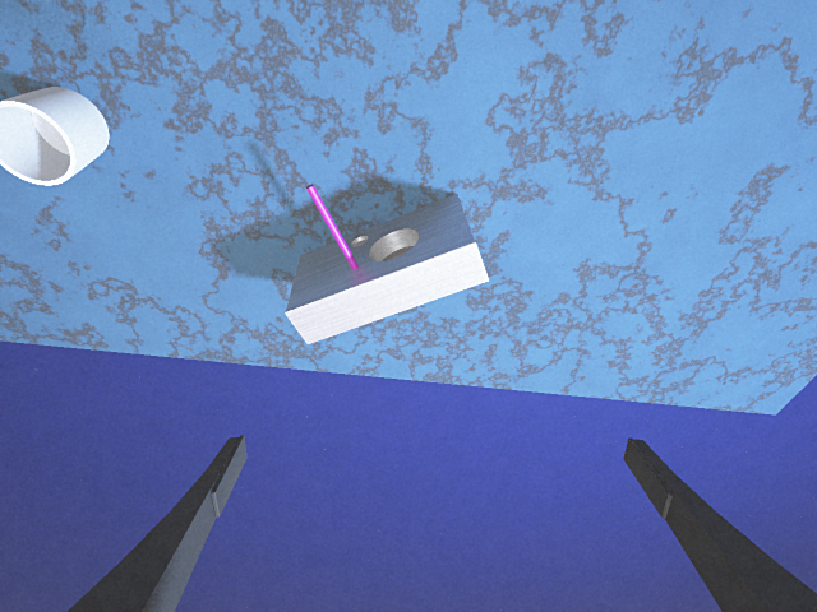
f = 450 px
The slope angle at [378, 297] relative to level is 0 deg.
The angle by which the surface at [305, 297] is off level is 89 deg.
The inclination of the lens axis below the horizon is 53 deg.
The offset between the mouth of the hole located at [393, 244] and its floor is 15 mm.
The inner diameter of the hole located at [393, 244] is 39 mm.
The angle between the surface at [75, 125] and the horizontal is 89 deg.
